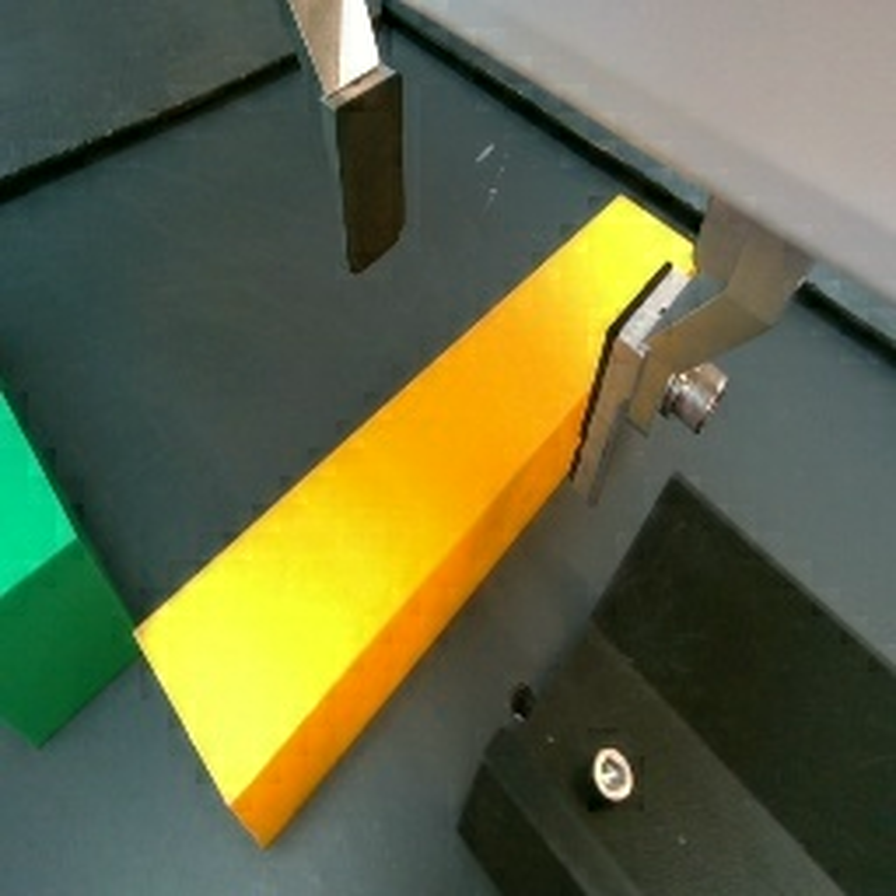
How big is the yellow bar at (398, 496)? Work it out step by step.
Actual size ≈ 19.6 cm
Edges: (197, 745), (633, 206)
Size in the image = √((633 − 197)² + (745 − 206)²) = 693 px
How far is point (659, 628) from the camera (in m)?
0.151
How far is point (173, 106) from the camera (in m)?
0.278
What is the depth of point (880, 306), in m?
0.237
